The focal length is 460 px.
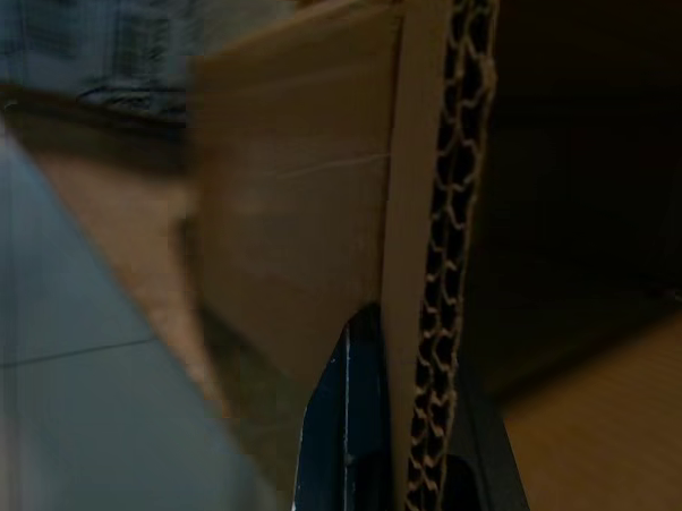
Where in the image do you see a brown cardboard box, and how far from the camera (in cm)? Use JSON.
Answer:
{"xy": [325, 211], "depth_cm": 11.1}

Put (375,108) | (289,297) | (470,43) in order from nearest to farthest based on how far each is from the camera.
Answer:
(470,43), (375,108), (289,297)

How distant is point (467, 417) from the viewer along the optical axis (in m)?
0.07

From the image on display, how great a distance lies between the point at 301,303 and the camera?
128mm

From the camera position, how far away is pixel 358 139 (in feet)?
0.33

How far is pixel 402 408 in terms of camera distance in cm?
7.2

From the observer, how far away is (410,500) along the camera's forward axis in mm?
68

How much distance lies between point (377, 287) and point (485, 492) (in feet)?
0.15

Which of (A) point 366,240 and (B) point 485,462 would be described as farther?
(A) point 366,240

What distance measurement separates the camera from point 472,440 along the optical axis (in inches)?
2.73

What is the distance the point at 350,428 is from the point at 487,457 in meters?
0.02

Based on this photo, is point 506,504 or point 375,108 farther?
point 375,108

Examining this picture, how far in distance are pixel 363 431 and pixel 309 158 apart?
0.07m

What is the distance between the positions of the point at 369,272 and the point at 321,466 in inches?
1.78

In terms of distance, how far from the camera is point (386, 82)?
9.0 centimetres

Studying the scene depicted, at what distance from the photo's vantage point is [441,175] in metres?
0.07

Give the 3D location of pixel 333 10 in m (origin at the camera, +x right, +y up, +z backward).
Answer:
(-0.002, 0.054, -0.101)

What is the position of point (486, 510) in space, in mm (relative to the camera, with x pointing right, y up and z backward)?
(20, -36, -64)
